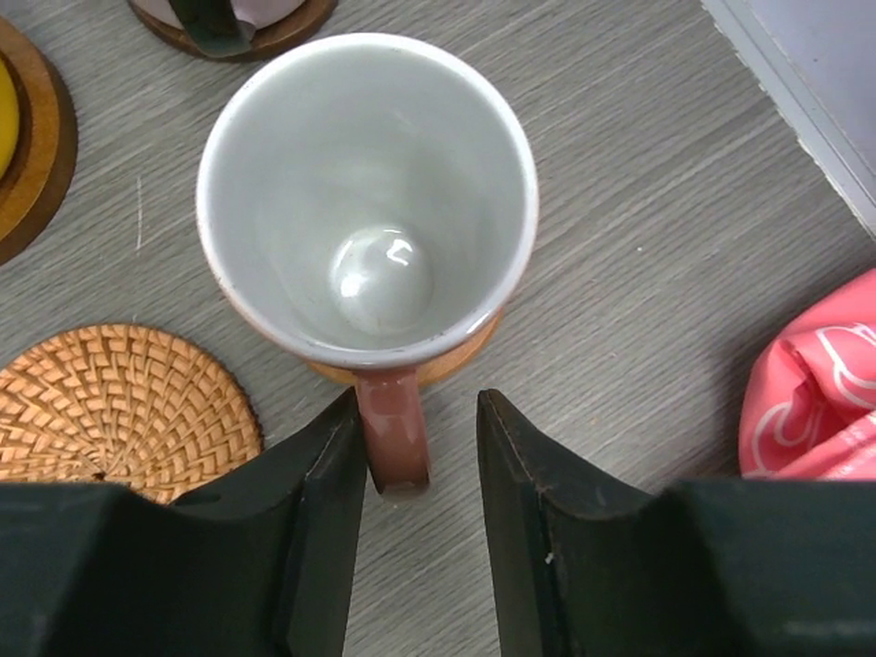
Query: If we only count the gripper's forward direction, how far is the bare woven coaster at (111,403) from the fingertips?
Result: Approx. 1.8 centimeters
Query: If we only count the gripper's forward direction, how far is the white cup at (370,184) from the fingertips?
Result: Approx. 4.2 centimeters
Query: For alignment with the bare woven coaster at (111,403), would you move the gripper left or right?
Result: Left
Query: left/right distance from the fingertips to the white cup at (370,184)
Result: Left by 1.4 centimeters
